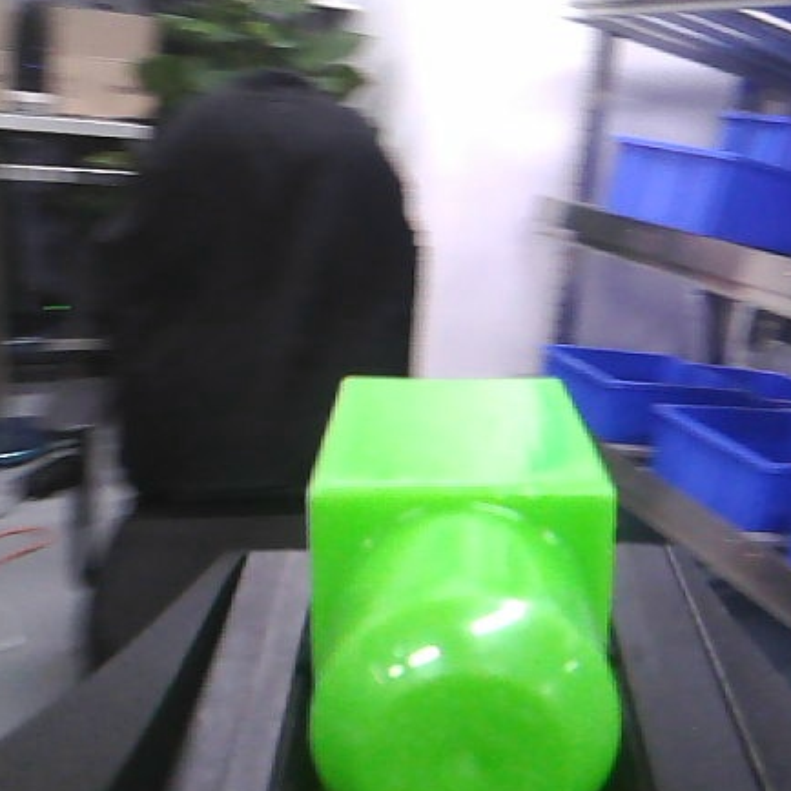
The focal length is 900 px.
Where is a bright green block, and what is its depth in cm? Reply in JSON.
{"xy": [465, 502], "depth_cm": 8.6}
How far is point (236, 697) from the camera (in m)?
0.08
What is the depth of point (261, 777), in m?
0.07
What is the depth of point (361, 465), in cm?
9.1
